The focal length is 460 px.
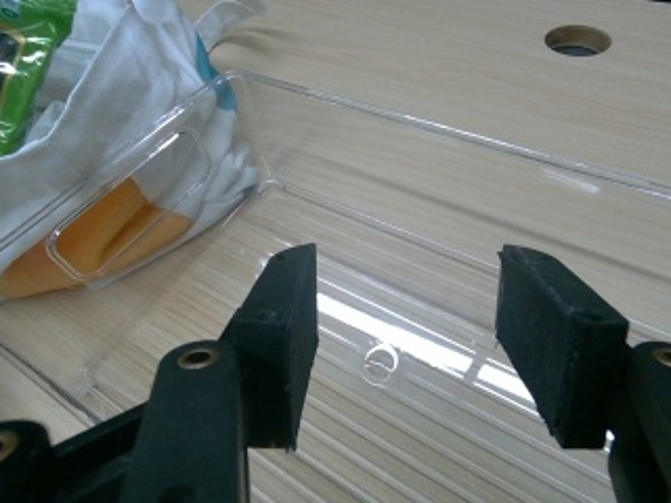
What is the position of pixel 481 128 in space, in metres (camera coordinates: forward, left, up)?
(0.293, -0.096, 0.081)

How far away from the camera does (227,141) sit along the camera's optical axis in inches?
10.79

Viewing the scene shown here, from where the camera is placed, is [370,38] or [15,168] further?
[370,38]

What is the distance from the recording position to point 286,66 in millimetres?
381

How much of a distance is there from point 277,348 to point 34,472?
34mm

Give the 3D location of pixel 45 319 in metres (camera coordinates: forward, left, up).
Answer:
(0.254, 0.155, -0.037)

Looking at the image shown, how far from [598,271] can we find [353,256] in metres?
0.124

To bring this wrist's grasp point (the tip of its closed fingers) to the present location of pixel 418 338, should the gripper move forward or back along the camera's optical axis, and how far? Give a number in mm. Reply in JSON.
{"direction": "forward", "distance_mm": 98}

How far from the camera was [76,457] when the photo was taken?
0.066 meters

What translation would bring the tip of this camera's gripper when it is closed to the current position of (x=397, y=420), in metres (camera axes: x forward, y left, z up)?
(0.077, -0.009, -0.062)

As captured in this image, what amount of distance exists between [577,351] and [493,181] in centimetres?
20.8

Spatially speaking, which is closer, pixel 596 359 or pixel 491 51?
pixel 596 359

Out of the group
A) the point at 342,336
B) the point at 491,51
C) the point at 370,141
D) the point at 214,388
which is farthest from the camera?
the point at 491,51

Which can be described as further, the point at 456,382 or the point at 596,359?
the point at 456,382

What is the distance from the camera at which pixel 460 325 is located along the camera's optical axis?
0.210 meters

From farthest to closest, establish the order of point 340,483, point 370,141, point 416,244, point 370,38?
1. point 370,38
2. point 370,141
3. point 416,244
4. point 340,483

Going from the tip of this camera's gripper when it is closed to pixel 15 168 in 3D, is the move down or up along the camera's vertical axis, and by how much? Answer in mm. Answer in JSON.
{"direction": "up", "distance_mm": 40}

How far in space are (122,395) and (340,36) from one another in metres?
0.328

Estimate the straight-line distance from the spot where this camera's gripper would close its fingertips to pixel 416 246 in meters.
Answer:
0.135

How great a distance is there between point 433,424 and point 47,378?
0.186 metres

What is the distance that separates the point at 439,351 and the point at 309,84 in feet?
0.797

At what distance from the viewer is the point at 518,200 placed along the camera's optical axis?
0.251 metres

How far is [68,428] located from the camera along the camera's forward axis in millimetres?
212

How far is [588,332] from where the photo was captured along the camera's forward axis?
6.9cm

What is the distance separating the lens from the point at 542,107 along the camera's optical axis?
0.297 metres

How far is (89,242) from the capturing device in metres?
0.233

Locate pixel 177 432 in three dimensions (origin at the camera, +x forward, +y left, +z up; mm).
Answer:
(56, 19, -22)
